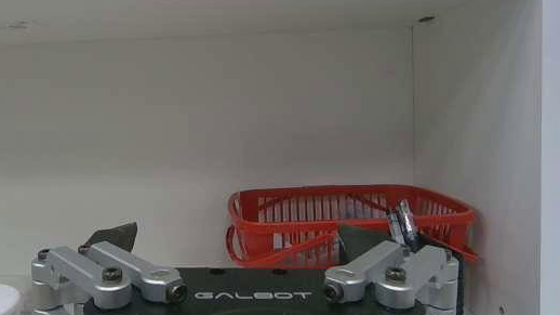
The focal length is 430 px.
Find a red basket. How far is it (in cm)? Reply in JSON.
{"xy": [283, 227], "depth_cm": 39.6}
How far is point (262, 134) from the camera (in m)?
0.58
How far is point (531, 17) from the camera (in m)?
0.34
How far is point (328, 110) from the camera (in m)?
0.58
